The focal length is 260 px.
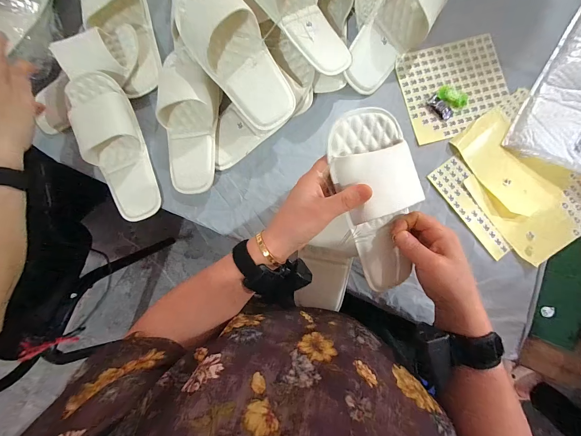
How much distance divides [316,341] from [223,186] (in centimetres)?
28.1

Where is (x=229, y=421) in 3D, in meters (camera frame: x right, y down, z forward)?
(-0.047, 0.157, 0.203)

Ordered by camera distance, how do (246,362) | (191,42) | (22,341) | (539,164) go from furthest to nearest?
(22,341)
(539,164)
(191,42)
(246,362)

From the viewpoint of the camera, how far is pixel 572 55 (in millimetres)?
420

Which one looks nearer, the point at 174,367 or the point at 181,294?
the point at 174,367

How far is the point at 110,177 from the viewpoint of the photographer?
1.482 feet

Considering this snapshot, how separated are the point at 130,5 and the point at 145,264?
0.92 m

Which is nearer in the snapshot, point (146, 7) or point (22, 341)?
point (146, 7)

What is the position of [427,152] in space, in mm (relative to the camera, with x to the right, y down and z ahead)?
(224, -107, 431)

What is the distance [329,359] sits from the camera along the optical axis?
27.4 centimetres

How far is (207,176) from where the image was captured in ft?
1.39

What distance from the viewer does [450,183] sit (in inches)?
16.87

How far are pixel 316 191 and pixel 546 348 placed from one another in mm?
451

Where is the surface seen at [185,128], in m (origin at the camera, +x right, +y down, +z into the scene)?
(-0.170, -0.145, 0.426)

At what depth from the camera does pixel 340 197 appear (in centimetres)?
27.2

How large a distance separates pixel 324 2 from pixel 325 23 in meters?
0.09

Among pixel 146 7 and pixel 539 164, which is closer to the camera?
pixel 539 164

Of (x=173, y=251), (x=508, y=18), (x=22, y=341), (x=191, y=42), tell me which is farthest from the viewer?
(x=173, y=251)

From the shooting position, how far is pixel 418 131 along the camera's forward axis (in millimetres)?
435

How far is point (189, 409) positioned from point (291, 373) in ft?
0.29

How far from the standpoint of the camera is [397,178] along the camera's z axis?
29.1 cm

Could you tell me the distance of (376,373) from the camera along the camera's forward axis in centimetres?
27.3

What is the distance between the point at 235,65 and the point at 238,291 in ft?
1.04
